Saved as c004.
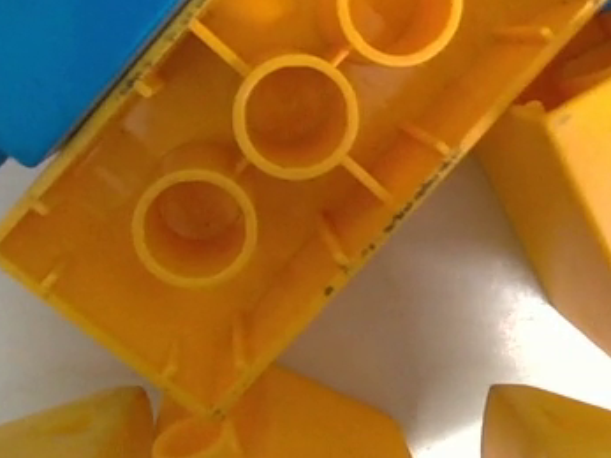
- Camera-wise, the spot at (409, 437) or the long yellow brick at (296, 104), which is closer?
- the long yellow brick at (296, 104)
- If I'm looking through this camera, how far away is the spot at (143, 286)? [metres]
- 0.079 metres
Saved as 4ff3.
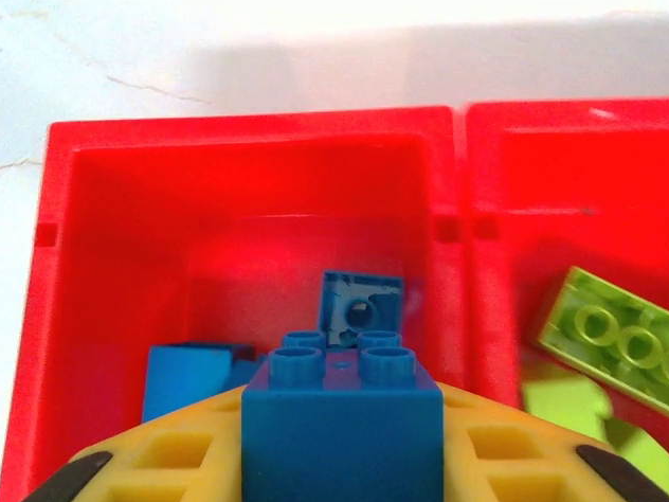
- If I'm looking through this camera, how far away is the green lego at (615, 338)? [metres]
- 0.149 metres
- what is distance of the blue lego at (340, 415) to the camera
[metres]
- 0.064 metres
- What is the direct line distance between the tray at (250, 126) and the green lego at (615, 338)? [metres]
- 0.146 metres
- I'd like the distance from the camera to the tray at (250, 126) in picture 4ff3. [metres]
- 0.119 metres
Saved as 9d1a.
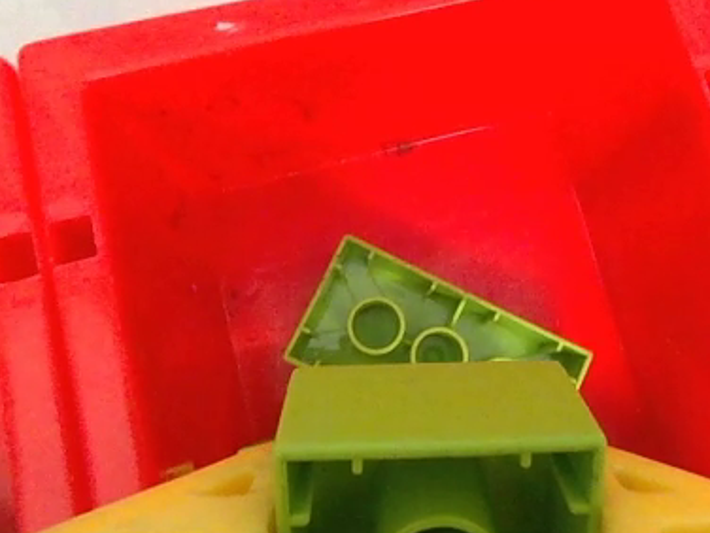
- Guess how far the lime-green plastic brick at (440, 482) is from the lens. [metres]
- 0.078 metres
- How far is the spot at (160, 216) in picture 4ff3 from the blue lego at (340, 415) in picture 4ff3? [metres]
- 0.126 metres
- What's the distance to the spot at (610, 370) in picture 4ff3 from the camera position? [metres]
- 0.149 metres
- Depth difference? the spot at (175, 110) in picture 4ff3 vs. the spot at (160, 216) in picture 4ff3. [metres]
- 0.047 metres
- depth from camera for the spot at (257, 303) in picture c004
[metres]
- 0.082 metres
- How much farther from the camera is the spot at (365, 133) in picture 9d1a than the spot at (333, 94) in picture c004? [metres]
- 0.109 metres
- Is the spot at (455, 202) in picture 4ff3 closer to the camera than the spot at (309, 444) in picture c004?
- no
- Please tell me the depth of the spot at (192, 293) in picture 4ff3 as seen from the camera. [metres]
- 0.188 metres
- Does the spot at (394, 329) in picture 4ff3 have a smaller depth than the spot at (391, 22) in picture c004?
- no
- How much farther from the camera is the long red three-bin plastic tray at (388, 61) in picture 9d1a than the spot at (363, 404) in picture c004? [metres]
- 0.037 metres
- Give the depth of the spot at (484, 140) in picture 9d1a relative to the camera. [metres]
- 0.196 metres
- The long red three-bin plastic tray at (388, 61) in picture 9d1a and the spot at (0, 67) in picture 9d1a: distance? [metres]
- 0.067 metres
